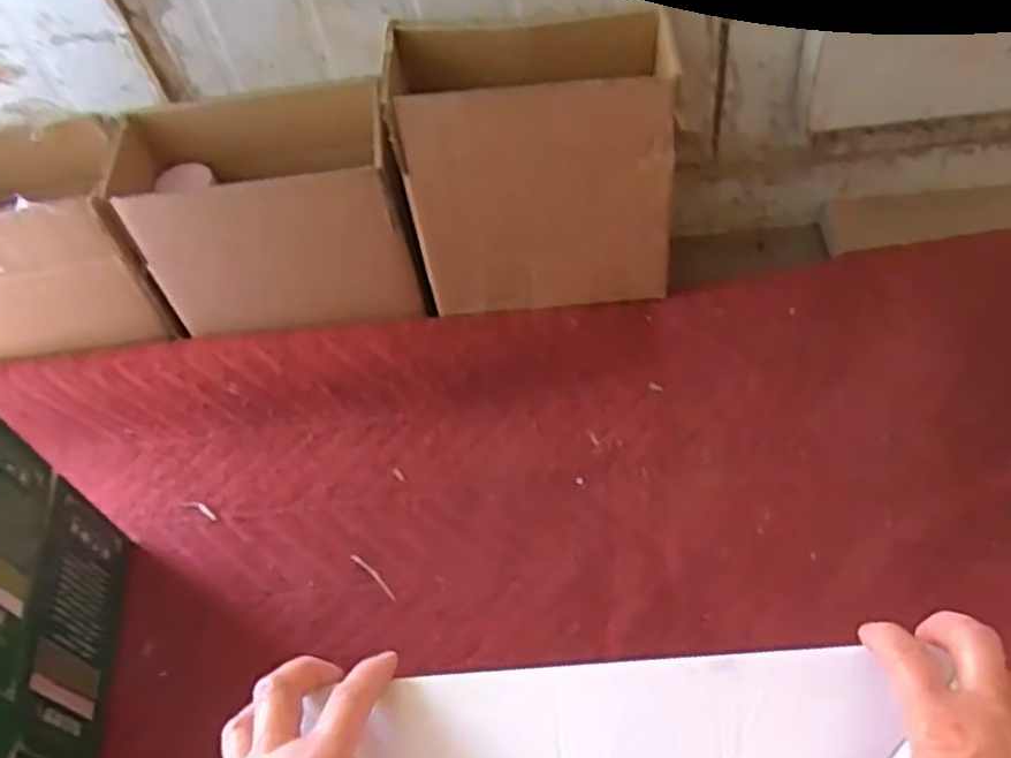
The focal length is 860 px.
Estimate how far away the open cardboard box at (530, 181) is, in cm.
90.5
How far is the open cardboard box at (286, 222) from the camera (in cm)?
90.9
